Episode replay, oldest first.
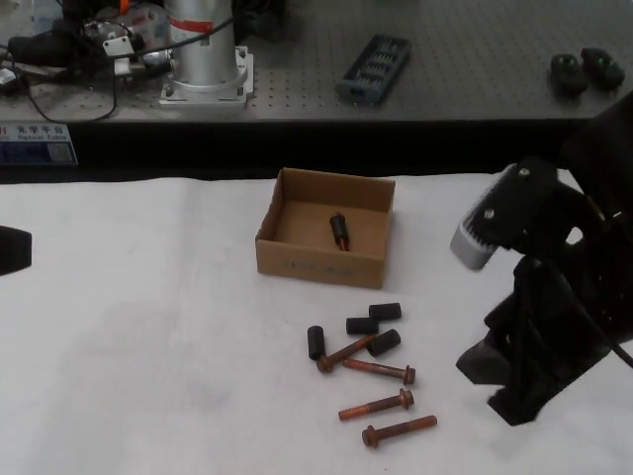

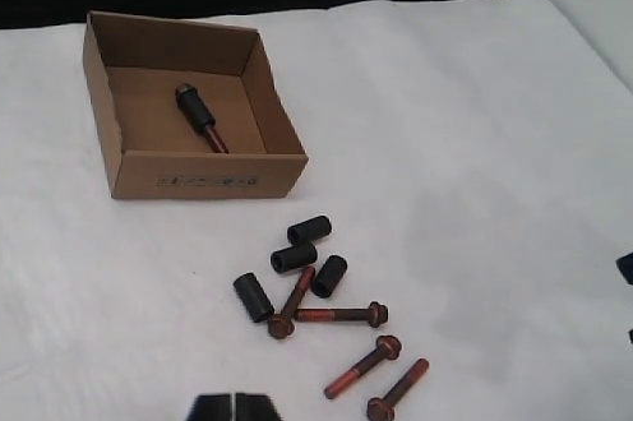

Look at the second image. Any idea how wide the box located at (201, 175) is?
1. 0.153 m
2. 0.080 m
1. 0.153 m
